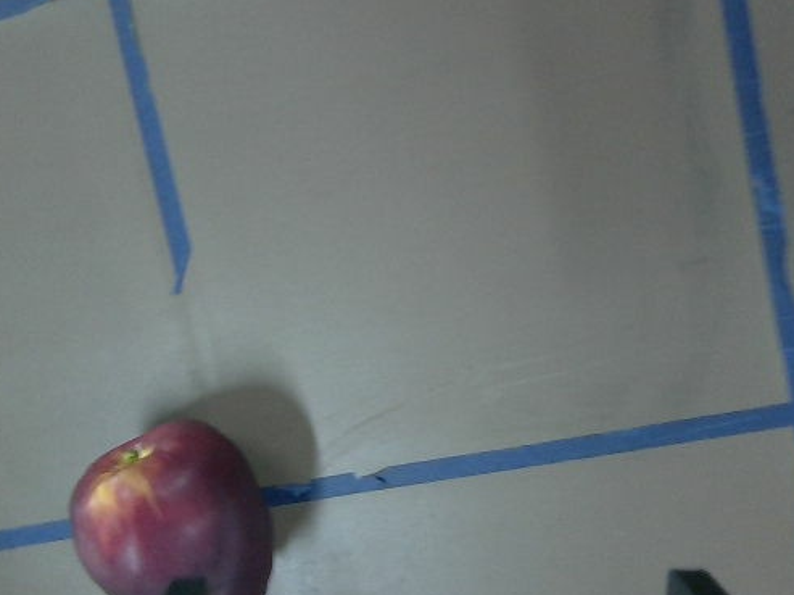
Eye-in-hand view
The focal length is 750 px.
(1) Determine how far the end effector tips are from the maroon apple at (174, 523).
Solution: Roughly 6.2 in
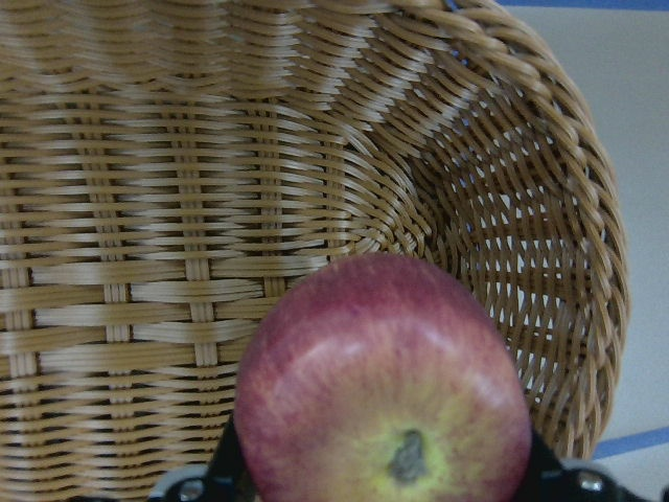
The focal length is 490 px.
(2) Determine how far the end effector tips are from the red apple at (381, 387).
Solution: Roughly 2.5 in
